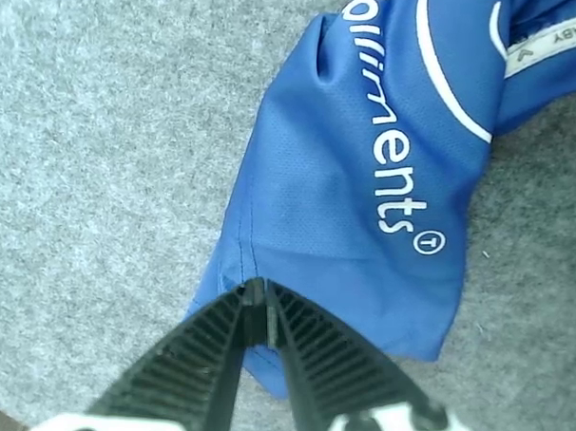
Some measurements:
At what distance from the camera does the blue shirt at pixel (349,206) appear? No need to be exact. 180 mm
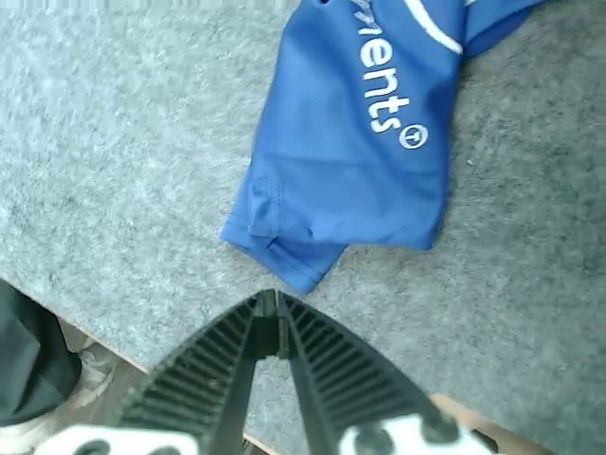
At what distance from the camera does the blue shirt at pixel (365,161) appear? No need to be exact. 233 mm
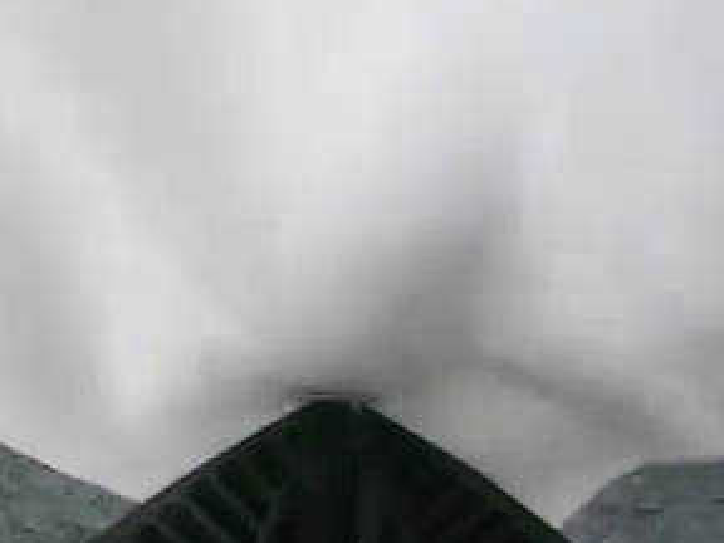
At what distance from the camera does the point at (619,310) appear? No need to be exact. 122 mm
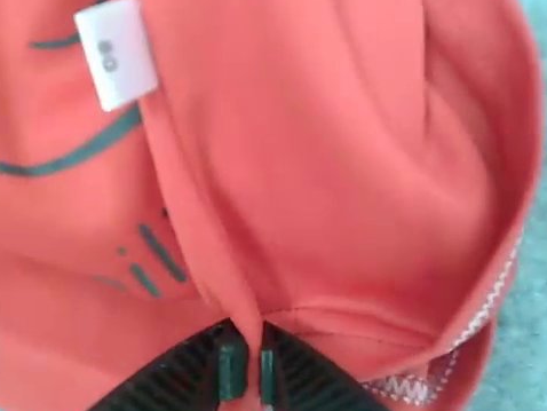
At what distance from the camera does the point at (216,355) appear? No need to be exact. 113 mm
